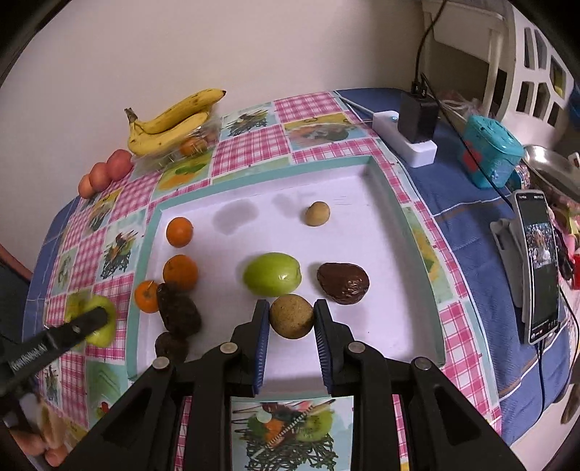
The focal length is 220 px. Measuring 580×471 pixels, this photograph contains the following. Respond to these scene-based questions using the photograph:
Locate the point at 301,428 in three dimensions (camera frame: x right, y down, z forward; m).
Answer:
(0.011, 0.147, 0.138)

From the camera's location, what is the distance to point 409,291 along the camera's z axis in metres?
0.176

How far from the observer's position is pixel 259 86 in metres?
0.390

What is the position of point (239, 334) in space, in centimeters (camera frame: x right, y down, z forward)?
(-2.1, 3.6, 8.8)

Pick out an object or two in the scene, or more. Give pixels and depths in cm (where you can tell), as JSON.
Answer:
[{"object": "brown round fruit", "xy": [291, 316], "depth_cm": 10.6}, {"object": "green apple", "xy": [273, 274], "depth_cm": 17.5}, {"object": "tray", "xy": [366, 333], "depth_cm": 16.8}, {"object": "teal box", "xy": [489, 154]}, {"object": "small brown fruit", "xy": [317, 214], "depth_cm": 21.6}, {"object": "stand", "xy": [511, 266]}]

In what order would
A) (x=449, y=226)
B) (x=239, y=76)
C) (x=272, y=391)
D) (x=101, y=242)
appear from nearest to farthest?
1. (x=272, y=391)
2. (x=449, y=226)
3. (x=101, y=242)
4. (x=239, y=76)

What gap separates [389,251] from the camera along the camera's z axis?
0.651ft

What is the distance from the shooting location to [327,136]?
0.297 metres

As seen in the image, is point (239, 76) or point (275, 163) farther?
point (239, 76)

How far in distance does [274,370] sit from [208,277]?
117mm

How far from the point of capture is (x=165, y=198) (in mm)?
305

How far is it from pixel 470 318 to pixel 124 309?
0.398 meters

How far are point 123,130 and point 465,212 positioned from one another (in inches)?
27.90

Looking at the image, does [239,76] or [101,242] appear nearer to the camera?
[101,242]

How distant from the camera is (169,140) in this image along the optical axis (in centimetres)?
31.1

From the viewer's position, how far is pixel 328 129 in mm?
314

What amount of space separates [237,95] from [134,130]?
236 mm

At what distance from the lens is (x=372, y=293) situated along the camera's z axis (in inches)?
7.23
